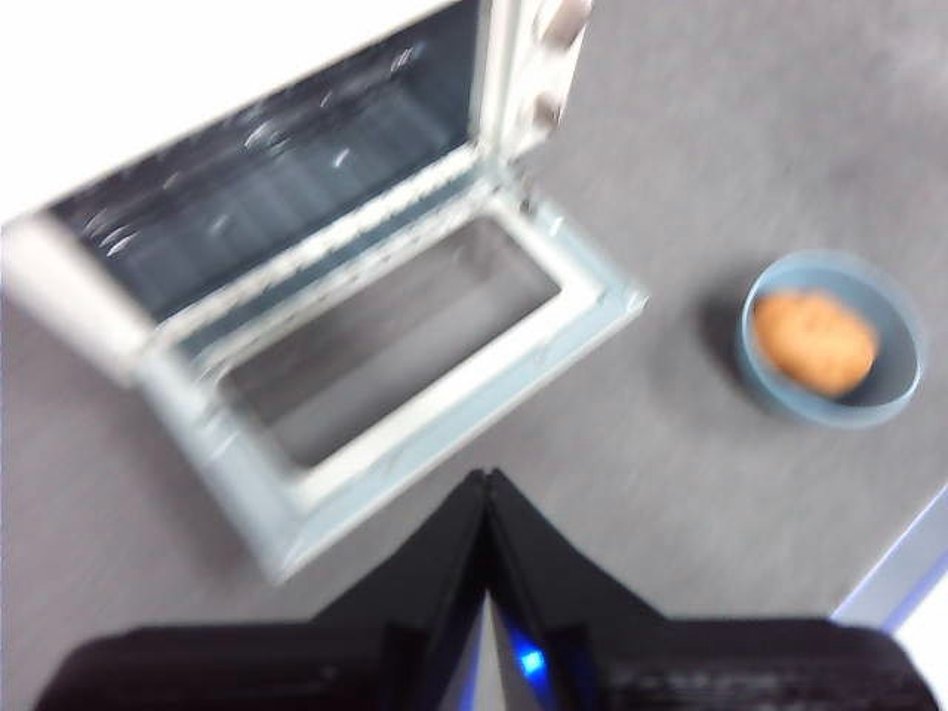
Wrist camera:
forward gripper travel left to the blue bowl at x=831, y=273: 0.359 m.
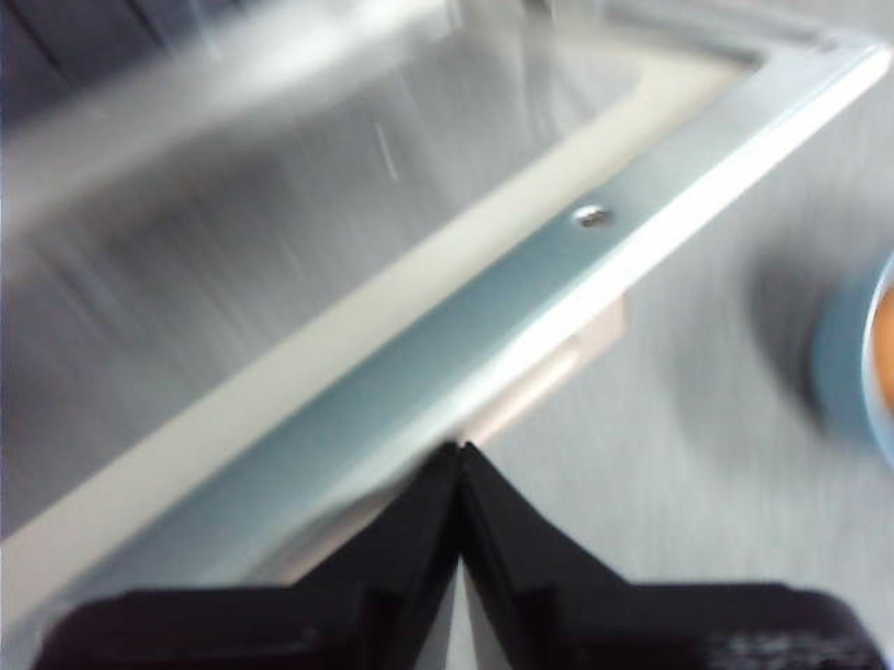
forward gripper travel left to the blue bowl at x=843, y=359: 0.172 m.
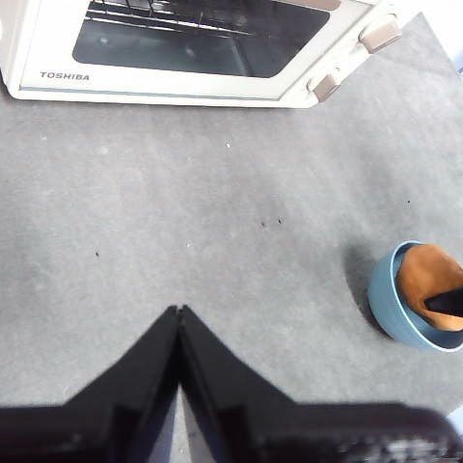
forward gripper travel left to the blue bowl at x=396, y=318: 0.278 m.
